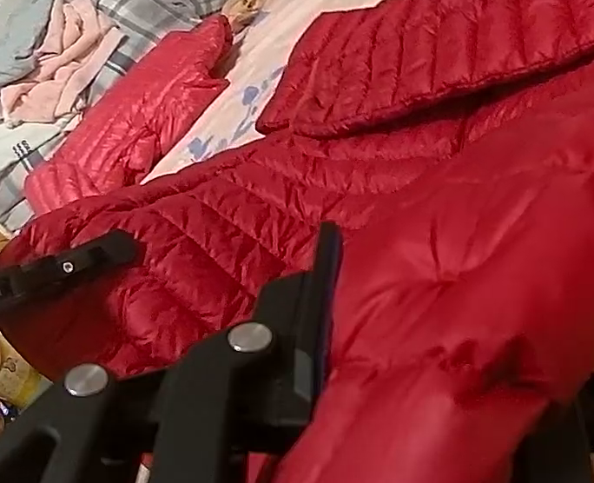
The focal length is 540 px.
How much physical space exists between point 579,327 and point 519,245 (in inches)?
0.67

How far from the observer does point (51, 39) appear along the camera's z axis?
1.012m

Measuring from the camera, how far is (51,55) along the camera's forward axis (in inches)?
39.53

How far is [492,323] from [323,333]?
0.029m

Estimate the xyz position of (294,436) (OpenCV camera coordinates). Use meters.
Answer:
(-0.001, 0.030, 0.078)

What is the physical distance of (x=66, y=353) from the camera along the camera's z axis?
24.9cm

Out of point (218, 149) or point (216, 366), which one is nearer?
point (216, 366)

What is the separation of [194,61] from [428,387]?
0.857 meters

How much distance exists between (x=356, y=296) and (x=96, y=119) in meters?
0.901

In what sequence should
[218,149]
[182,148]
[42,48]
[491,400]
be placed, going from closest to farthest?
1. [491,400]
2. [218,149]
3. [182,148]
4. [42,48]

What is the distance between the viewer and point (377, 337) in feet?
0.265

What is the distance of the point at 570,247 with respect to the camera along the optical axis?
0.077 m

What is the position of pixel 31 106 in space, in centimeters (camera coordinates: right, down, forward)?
(-55.7, -24.2, 98.7)

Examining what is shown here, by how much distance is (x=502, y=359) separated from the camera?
0.068m

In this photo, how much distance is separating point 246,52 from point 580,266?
2.929 ft

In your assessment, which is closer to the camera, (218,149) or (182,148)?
(218,149)

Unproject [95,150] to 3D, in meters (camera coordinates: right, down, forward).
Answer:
(-0.336, -0.134, 0.836)

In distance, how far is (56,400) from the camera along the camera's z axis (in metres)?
0.076

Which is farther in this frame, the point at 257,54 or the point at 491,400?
the point at 257,54

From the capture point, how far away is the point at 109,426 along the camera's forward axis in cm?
7.7

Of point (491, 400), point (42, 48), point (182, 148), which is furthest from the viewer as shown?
point (42, 48)

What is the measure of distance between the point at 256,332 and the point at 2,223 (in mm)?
1142

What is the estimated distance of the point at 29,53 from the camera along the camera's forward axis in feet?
3.241
